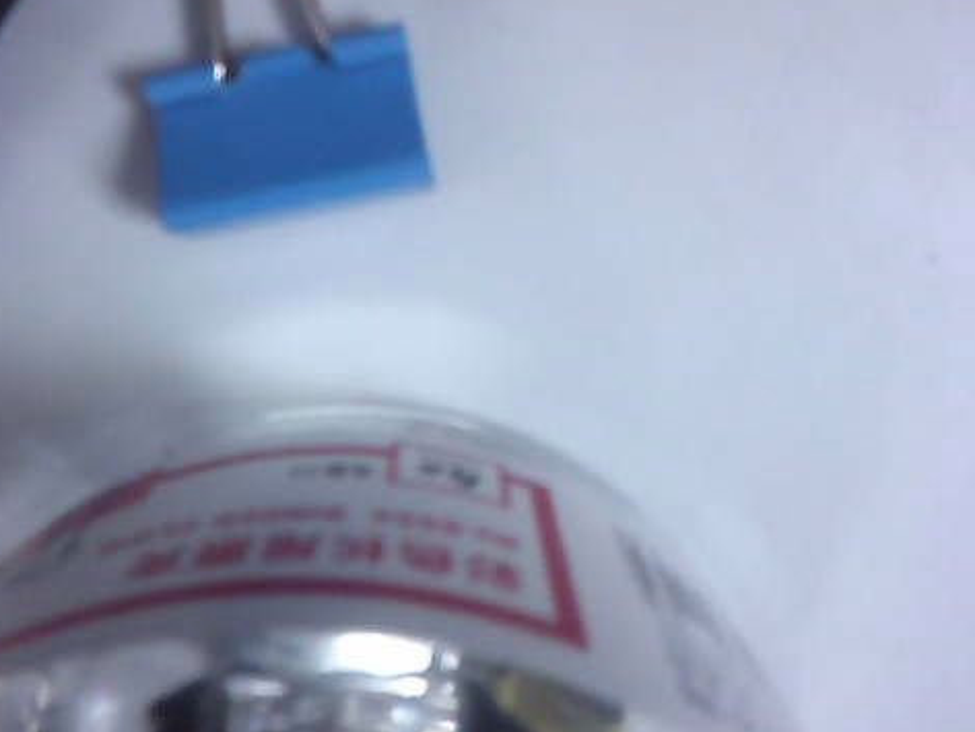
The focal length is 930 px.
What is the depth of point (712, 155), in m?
0.089
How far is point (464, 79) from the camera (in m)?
0.088
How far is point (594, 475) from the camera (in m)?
0.099
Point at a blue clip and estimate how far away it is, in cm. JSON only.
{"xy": [306, 128], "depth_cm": 8.6}
